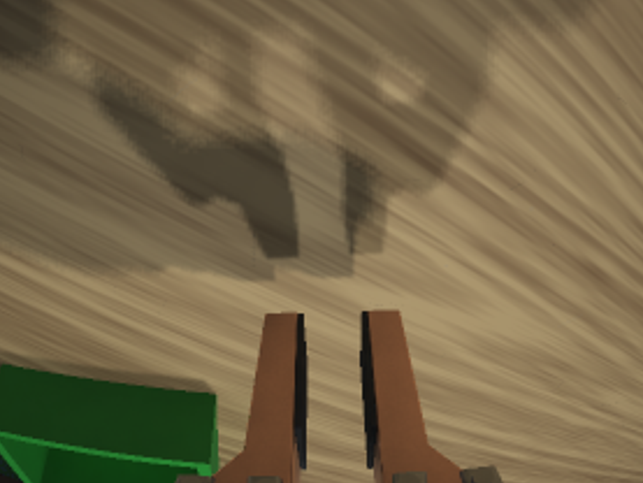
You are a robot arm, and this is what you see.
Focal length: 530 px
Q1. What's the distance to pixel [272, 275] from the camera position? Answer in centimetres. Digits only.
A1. 17.2

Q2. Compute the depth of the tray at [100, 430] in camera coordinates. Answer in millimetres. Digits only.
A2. 198

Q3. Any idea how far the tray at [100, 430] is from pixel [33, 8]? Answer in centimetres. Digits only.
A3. 16.4

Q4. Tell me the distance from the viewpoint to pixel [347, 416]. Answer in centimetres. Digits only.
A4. 23.9

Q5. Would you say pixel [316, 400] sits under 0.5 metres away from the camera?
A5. Yes.

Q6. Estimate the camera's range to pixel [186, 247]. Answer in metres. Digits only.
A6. 0.163

